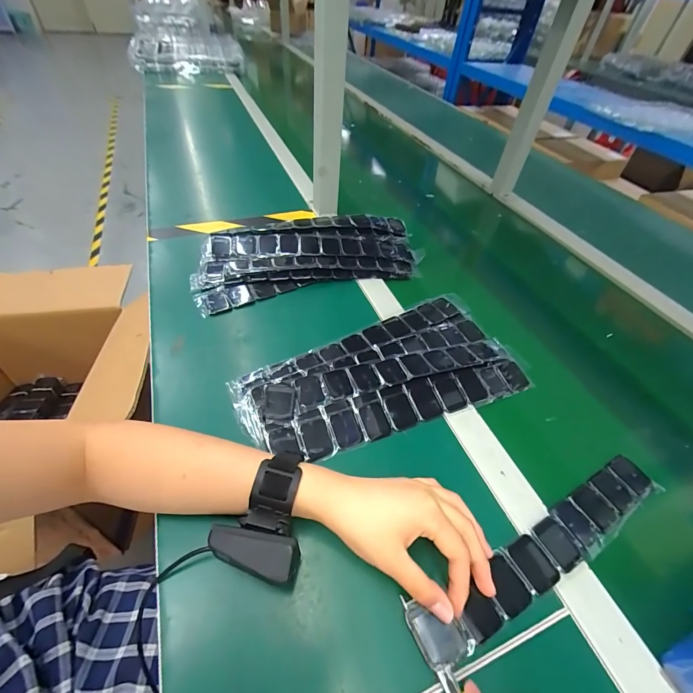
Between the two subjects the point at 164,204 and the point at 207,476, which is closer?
the point at 207,476

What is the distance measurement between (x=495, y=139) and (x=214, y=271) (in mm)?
1422

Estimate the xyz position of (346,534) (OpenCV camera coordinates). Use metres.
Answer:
(0.000, 0.147, 0.269)

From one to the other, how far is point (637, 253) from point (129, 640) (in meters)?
1.033

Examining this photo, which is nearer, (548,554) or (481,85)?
(548,554)

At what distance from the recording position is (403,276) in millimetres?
559

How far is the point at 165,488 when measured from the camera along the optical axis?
274 millimetres

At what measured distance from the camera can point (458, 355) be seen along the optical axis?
44.3 cm

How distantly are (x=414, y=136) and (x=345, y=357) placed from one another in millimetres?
912

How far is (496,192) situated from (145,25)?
2291 millimetres

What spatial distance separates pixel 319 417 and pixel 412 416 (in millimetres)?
105

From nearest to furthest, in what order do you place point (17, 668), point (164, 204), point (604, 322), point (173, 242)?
point (17, 668), point (173, 242), point (164, 204), point (604, 322)

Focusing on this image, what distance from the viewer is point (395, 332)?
46.4 centimetres

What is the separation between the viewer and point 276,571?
25.5cm

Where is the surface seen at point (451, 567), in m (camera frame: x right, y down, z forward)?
(0.080, 0.168, 0.262)

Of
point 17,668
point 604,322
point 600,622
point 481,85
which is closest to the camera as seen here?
point 600,622

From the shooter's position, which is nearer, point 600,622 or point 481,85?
point 600,622

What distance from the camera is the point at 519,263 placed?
1493mm

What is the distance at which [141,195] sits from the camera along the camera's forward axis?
7.463ft

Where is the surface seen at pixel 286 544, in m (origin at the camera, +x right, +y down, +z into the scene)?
(-0.045, 0.151, 0.262)

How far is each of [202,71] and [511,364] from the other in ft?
6.000

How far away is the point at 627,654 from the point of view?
10.30 inches

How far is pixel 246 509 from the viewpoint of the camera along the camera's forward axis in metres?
0.282
